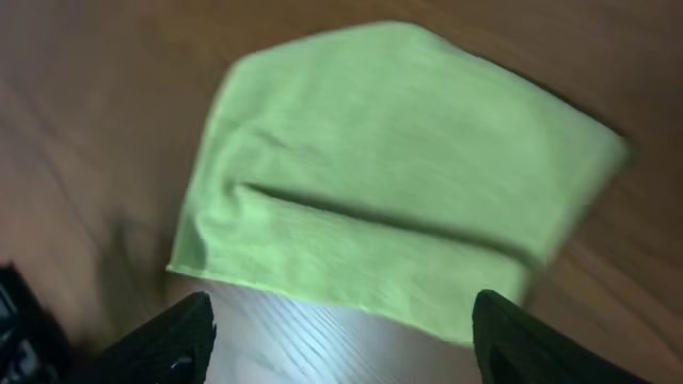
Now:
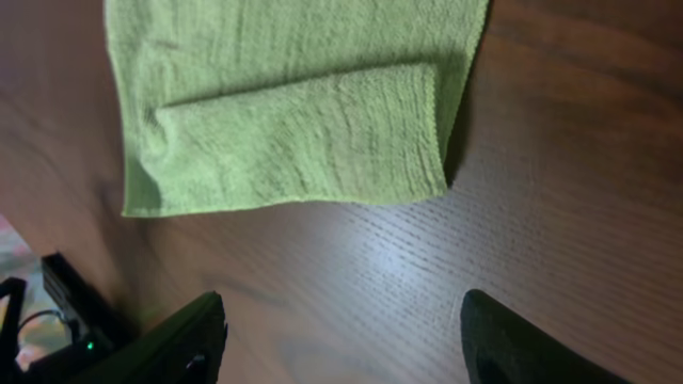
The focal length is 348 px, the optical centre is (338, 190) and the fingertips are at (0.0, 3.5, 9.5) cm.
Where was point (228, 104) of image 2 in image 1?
[336, 219]
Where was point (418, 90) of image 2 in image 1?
[509, 276]
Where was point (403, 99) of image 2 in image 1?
[492, 275]
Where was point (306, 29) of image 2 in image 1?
[417, 189]
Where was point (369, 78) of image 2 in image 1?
[472, 253]
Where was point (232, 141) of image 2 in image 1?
[324, 248]
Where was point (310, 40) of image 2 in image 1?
[419, 198]
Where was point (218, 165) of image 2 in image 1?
[293, 257]
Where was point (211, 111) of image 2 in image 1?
[312, 217]
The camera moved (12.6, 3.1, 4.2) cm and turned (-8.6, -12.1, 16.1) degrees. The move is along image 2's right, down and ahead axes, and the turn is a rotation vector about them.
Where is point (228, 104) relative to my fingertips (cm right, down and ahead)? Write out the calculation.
Same point in image 1: (336, 219)
Lens distortion: small
Corrected for the turn = (336, 219) rotated by (8.6, 12.1, -16.1) degrees = (411, 156)
Shift in x = 411 - 228 = 183 px
Pixels from centre = 411 - 338 = 73 px
Depth = (focal length * move right - pixels from centre * move ahead) / shift = (348 * 12.6 - 73 * 4.2) / 183 = (4384.8 - 306.6) / 183 = 4078.2 / 183 = 22.3 cm
Right of the camera = (x - centre x) * depth / focal length = (228 - 338) * 22.3 / 348 = -7.0 cm
Down from the camera = (y - centre y) * depth / focal length = (104 - 190) * 22.3 / 348 = -5.5 cm
Offset = (right, down, depth) - fingertips = (-7.0, -5.5, 22.3) - (0.0, 3.5, 9.5) = (-7.0, -9.0, 12.8) cm
Would the fingertips close on that exact spot? no
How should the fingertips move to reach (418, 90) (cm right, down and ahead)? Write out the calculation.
Same point in image 1: (509, 276)
Lens distortion: small
Corrected for the turn = (509, 276) rotated by (8.6, 12.1, -16.1) degrees = (621, 163)
Shift in x = 621 - 418 = 203 px
Pixels from centre = 621 - 338 = 283 px
Depth = (focal length * move right - pixels from centre * move ahead) / shift = (348 * 12.6 - 283 * 4.2) / 203 = (4384.8 - 1188.6) / 203 = 3196.2 / 203 = 15.7 cm
Right of the camera = (x - centre x) * depth / focal length = (418 - 338) * 15.7 / 348 = 3.6 cm
Down from the camera = (y - centre y) * depth / focal length = (90 - 190) * 15.7 / 348 = -4.5 cm
Offset = (right, down, depth) - fingertips = (3.6, -4.5, 15.7) - (0.0, 3.5, 9.5) = (3.6, -8.0, 6.2) cm
Would the fingertips close on that exact spot? no
